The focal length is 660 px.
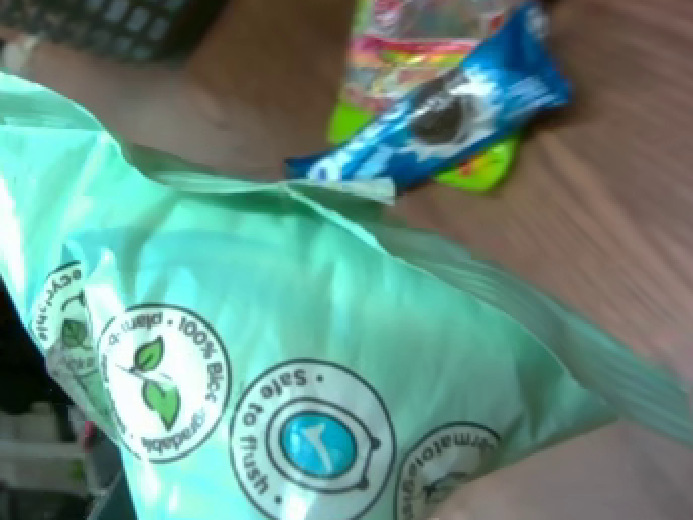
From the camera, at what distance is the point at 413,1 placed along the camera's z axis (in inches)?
15.34

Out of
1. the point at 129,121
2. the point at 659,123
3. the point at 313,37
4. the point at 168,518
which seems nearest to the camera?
the point at 168,518

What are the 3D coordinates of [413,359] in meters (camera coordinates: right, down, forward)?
(0.007, 0.012, 0.079)

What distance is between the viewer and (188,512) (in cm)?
7.3

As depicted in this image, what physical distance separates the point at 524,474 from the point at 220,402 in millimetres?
306

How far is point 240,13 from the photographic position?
580 millimetres

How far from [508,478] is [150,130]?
0.464m

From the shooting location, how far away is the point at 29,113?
9.3 centimetres

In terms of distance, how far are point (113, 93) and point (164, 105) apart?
109mm

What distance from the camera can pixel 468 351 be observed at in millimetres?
82

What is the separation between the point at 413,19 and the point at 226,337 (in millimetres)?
354

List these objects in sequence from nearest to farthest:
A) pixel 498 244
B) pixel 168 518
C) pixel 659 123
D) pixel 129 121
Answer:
1. pixel 168 518
2. pixel 659 123
3. pixel 498 244
4. pixel 129 121

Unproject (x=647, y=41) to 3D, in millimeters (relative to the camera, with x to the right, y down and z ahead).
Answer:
(152, -112, 357)

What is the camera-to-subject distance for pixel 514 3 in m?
0.367

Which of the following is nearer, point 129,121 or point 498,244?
point 498,244

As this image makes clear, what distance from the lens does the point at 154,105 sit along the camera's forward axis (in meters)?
0.639

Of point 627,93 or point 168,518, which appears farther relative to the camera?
point 627,93

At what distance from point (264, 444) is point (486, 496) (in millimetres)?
311

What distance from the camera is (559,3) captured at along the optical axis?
0.392 meters

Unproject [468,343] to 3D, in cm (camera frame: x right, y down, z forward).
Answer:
(1.4, 1.0, 8.2)

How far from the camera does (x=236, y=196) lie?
0.299 feet

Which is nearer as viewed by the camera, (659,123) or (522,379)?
(522,379)

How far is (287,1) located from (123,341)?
51.8 centimetres
